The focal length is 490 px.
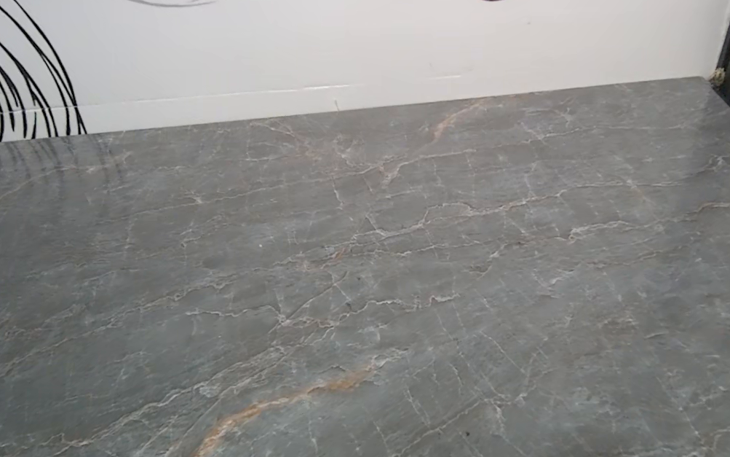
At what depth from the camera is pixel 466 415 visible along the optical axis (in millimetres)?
205

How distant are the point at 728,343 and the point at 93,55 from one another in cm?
54.1

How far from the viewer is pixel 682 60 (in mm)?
419

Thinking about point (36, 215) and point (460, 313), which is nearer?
point (460, 313)

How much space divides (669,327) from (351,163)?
0.24 meters

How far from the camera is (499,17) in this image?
0.43m

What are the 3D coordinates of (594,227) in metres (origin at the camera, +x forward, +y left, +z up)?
(0.278, -0.140, 0.001)

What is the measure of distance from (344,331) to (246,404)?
56 millimetres

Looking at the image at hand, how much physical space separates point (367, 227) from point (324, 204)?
0.136 ft

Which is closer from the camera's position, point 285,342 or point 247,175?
point 285,342

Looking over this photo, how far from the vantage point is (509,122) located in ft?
1.27

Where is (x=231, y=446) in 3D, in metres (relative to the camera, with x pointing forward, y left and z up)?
(0.220, 0.057, -0.090)

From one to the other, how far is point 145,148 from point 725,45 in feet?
1.68

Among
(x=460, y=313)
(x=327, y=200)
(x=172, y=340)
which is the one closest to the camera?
(x=460, y=313)

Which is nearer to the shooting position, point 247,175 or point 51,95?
point 247,175

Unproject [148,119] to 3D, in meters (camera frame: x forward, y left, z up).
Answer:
(0.526, 0.202, 0.095)

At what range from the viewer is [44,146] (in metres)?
0.48

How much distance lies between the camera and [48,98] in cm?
53.0

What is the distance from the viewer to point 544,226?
0.29 meters

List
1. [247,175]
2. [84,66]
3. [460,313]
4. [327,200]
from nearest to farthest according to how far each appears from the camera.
[460,313], [327,200], [247,175], [84,66]

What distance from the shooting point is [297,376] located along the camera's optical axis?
0.24 m

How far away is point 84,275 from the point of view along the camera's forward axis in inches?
13.15

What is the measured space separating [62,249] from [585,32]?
433mm
